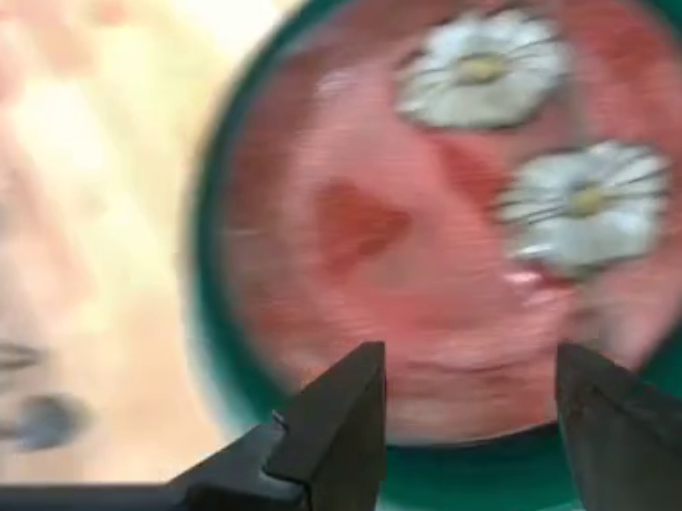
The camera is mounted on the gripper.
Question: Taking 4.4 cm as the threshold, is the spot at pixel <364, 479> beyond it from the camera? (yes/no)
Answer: Yes.

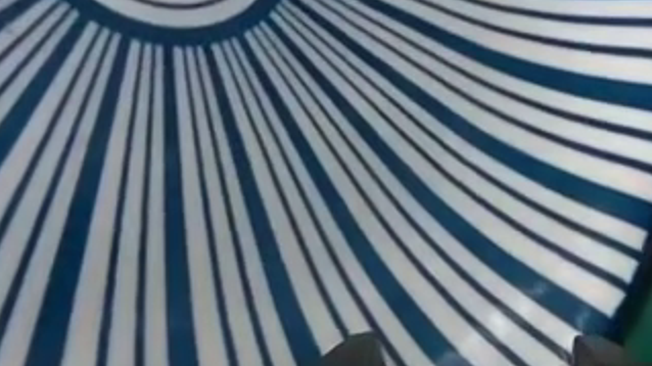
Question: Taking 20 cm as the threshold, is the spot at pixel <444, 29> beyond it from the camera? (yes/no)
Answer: No.

